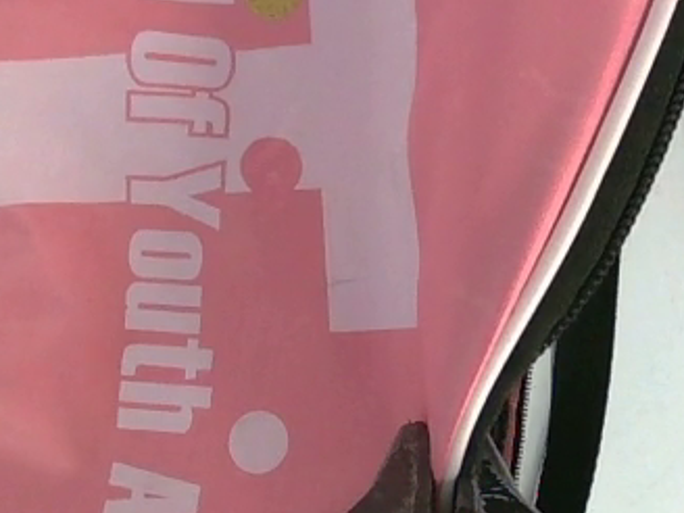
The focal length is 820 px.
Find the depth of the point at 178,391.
0.185 metres
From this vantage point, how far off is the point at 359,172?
0.187 metres
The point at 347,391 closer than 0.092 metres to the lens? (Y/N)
N
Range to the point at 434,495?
0.106 metres
